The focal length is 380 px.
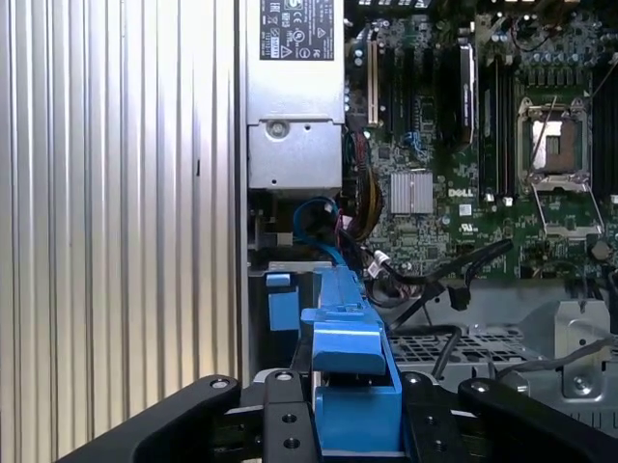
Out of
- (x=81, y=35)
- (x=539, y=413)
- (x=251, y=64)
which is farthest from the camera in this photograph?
(x=81, y=35)

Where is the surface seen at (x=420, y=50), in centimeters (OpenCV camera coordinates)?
(11.7, -19.5, 39.8)

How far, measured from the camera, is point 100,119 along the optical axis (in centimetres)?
41.5

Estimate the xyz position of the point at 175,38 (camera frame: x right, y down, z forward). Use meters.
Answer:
(-0.148, -0.218, 0.418)

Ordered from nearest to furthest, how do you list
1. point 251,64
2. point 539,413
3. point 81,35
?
1. point 539,413
2. point 251,64
3. point 81,35

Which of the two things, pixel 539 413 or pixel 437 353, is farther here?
pixel 437 353

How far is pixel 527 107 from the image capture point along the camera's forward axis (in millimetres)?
402

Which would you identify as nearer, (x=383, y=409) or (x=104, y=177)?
(x=383, y=409)

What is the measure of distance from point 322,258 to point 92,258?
0.885ft

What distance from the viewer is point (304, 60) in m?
0.25

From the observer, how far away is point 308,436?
0.08 metres

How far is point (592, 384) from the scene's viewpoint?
32.9 centimetres

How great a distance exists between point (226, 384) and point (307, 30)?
0.763 ft

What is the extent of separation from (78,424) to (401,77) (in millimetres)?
514

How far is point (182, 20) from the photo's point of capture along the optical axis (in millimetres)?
418

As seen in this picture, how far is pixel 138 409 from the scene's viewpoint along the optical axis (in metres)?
0.42

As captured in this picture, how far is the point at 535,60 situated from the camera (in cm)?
39.4

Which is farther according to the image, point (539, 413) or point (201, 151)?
point (201, 151)

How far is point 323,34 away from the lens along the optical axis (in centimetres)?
25.3

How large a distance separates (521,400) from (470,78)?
304 millimetres

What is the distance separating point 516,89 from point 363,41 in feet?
0.56

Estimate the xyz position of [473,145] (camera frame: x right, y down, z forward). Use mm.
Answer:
(174, -96, 402)

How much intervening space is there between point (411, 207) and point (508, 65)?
0.18 meters
